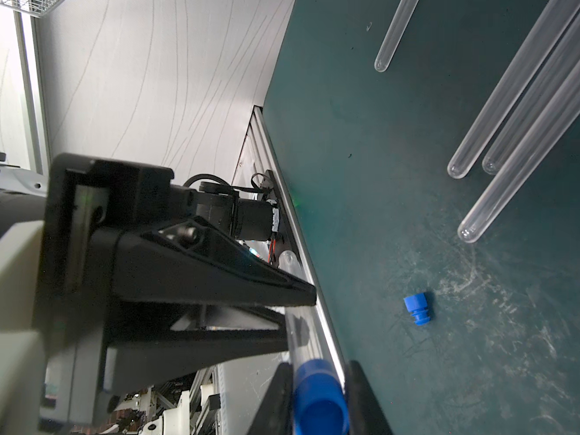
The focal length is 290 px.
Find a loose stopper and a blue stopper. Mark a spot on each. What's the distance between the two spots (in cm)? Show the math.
Loose stopper: pixel (417, 307), depth ≈ 21.6 cm
Blue stopper: pixel (318, 403), depth ≈ 7.5 cm
Difference in the image plane ≈ 7.8 cm
Depth difference = 21.6 - 7.5 = 14.1 cm
Total distance = sqrt(difference in the image plane^2 + depth difference^2) = sqrt(7.8^2 + 14.1^2) = 16.1 cm
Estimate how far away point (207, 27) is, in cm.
53.5
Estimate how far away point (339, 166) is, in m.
0.349
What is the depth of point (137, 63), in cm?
54.0
